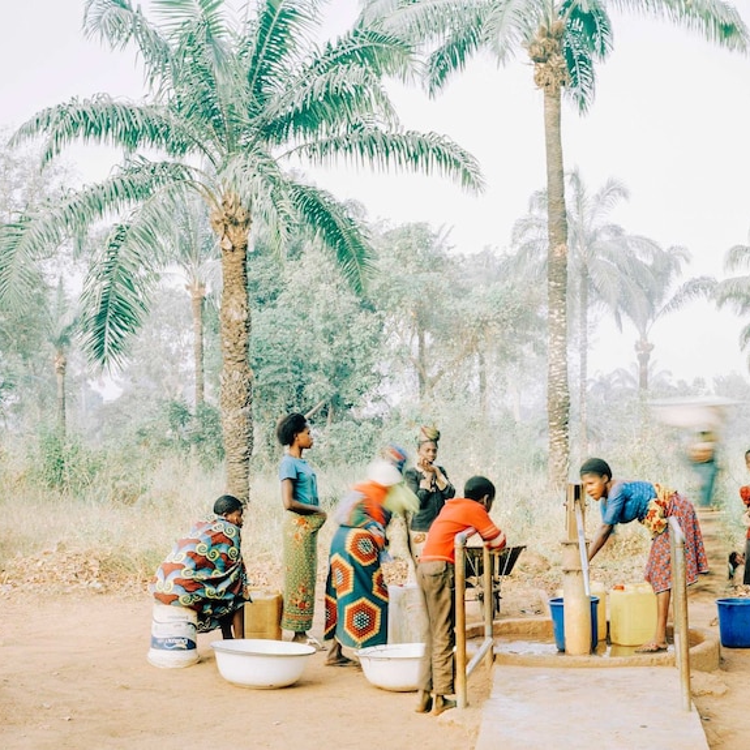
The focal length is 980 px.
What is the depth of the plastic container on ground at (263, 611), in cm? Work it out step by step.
Endpoints: (262, 589), (262, 639)
True size ~ 36.0 cm
Size in the image = 639 - 589 = 50 px
Depth = focal length * true size / size in the image = 980 * 36.0 / 50 = 705.6 cm
